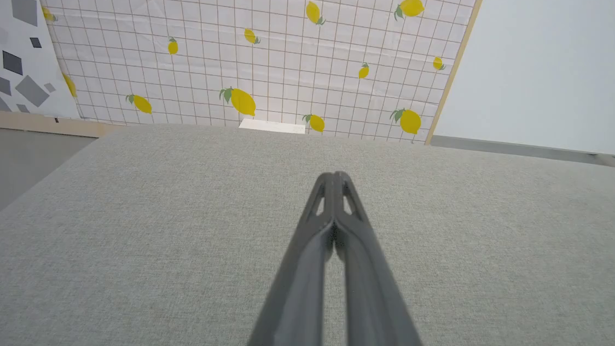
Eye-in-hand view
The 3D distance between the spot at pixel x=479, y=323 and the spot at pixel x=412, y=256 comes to sixty-six millimetres.
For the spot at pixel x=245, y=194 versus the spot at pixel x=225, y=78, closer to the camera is the spot at pixel x=245, y=194.
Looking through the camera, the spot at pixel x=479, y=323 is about one hundred eighty-eight millimetres away.
